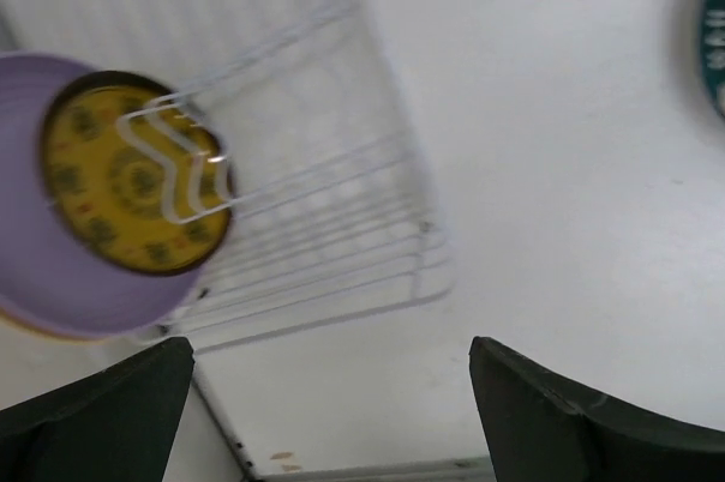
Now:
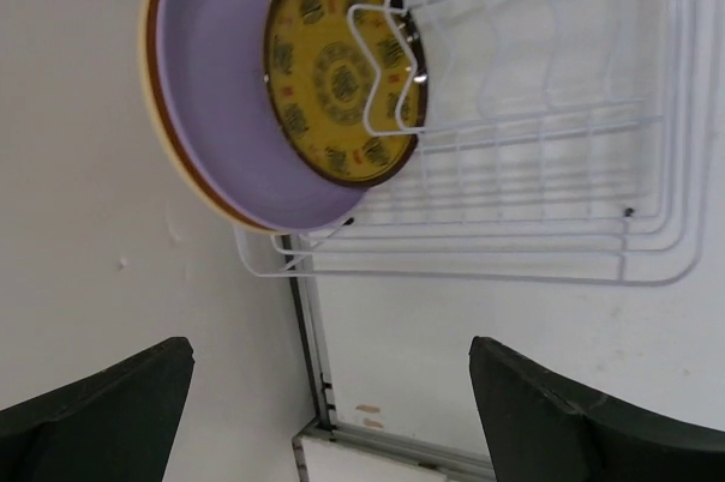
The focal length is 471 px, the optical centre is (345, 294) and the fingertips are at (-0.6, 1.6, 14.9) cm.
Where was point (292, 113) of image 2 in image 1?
[95, 227]
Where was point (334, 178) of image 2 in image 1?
[157, 271]
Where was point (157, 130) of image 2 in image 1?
out of view
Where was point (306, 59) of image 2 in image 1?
[97, 172]
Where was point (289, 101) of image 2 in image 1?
[90, 216]
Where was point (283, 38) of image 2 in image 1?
[63, 164]
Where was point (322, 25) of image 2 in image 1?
[106, 137]
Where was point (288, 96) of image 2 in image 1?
[86, 212]
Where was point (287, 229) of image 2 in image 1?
[125, 332]
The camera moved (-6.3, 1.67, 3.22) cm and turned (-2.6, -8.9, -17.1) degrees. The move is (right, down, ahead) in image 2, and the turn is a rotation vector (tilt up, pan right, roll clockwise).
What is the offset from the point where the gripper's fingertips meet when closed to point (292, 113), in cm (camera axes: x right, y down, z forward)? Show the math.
In image 1: (95, 227)
Lens distortion: small
Without the rotation = (95, 227) rotated by (2.6, 8.9, 17.1) degrees = (211, 154)
Disparity in x = 211 - 292 = -81 px
Pixels from centre = 211 - 345 = -134 px
Depth = (focal length · move right - pixels from centre · move ahead) / disparity = (471 · (-6.3) - (-134) · 3.22) / (-81) = (-2967.3 - (-431.48)) / (-81) = -2535.82 / (-81) = 31.3 cm
Right of the camera = (x - centre x) · depth / focal length = (292 - 345) · 31.3 / 471 = -3.5 cm
Down from the camera = (y - centre y) · depth / focal length = (113 - 294) · 31.3 / 471 = -12.0 cm
From the fingertips = (right, down, depth) - fingertips = (-3.5, -12.0, 31.3) - (-0.6, 1.6, 14.9) = (-2.9, -13.6, 16.4) cm
Is that point where the fingertips would close? no
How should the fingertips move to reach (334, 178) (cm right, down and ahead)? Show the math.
In image 1: (157, 271)
Lens distortion: small
Without the rotation = (157, 271) rotated by (2.6, 8.9, 17.1) degrees = (253, 210)
Disparity in x = 253 - 334 = -81 px
Pixels from centre = 253 - 345 = -92 px
Depth = (focal length · move right - pixels from centre · move ahead) / disparity = (471 · (-6.3) - (-92) · 3.22) / (-81) = (-2967.3 - (-296.24)) / (-81) = -2671.06 / (-81) = 33.0 cm
Right of the camera = (x - centre x) · depth / focal length = (334 - 345) · 33.0 / 471 = -0.8 cm
Down from the camera = (y - centre y) · depth / focal length = (178 - 294) · 33.0 / 471 = -8.1 cm
From the fingertips = (right, down, depth) - fingertips = (-0.8, -8.1, 33.0) - (-0.6, 1.6, 14.9) = (-0.2, -9.7, 18.1) cm
Is that point where the fingertips would close? no
